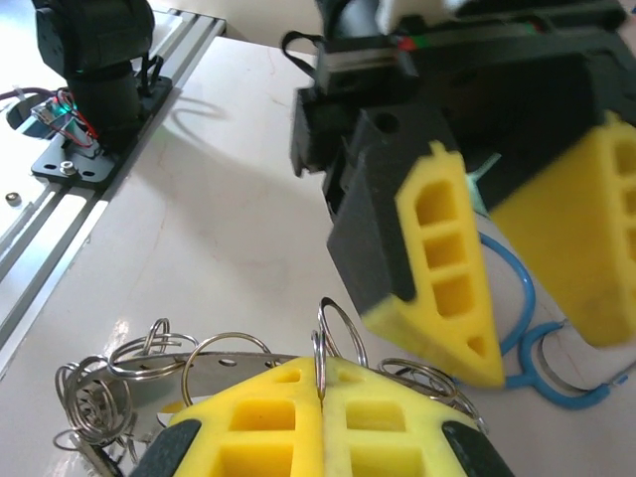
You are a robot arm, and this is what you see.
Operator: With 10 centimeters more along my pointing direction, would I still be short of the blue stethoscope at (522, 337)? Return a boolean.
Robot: true
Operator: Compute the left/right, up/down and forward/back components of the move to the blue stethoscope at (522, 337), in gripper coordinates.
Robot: right by 17.0 centimeters / down by 14.8 centimeters / forward by 18.7 centimeters
